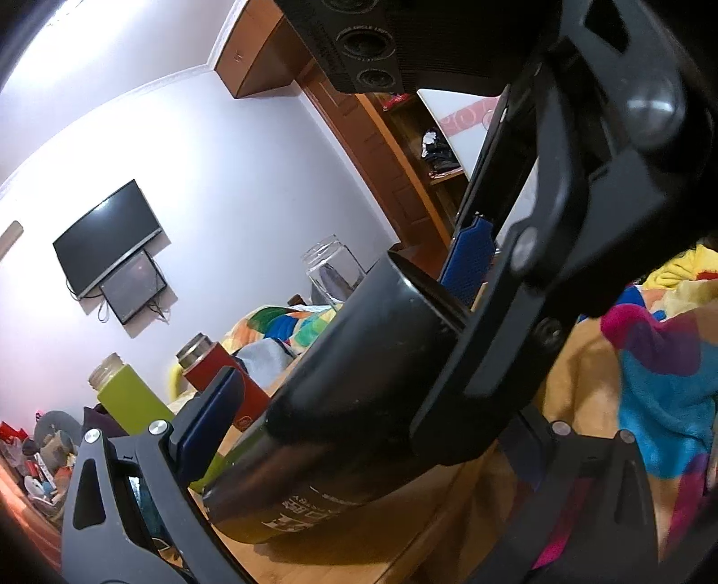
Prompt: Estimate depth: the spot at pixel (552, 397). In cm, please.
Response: 15

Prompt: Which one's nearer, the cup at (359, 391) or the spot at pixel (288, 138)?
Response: cup at (359, 391)

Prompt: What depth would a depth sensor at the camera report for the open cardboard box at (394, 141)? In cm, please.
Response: Not in the image.

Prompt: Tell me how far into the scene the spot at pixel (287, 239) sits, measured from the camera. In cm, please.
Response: 201

